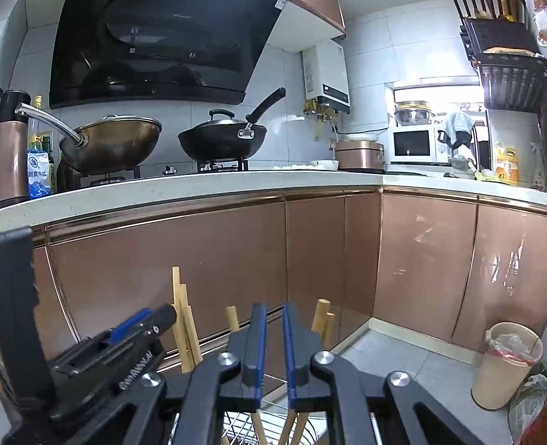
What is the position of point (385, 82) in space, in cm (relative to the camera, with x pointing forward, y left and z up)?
(137.5, -75.6, 98.3)

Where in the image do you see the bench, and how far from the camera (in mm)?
(196, 184), 476 mm

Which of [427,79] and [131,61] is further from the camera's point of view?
[427,79]

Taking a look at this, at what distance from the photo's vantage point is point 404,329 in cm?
100.0

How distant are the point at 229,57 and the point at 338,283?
1030 millimetres

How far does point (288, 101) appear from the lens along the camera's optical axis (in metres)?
1.359

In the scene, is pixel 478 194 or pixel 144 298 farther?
pixel 478 194

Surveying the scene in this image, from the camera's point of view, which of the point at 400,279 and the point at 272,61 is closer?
the point at 400,279

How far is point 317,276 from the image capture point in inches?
30.68

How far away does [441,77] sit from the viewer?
1100 millimetres

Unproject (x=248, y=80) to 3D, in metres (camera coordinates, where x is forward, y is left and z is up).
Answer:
(1.022, 0.117, 0.673)

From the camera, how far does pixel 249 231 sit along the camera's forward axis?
1.917ft

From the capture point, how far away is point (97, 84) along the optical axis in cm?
64.7

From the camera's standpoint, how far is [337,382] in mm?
63

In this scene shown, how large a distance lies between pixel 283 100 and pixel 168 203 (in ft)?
3.778

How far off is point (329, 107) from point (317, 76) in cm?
21.9

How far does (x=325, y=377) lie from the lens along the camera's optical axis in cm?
7.0

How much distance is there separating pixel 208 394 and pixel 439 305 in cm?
112.8
